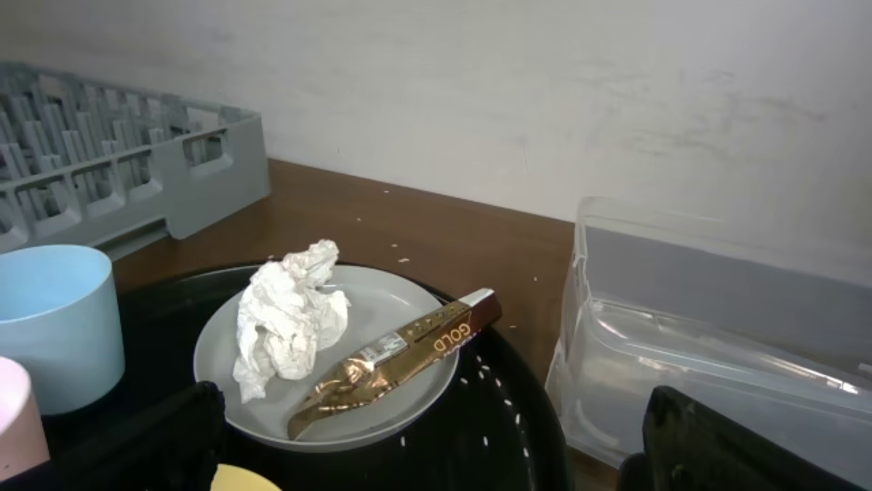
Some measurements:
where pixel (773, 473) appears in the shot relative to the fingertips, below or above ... below
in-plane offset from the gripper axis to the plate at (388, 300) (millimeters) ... left: 41 and down: 140
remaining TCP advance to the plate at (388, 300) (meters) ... 0.268
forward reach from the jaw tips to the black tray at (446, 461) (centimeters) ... 12.1
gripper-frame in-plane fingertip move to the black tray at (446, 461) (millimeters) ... right: 8 and down: 165
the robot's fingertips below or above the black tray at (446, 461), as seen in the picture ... above
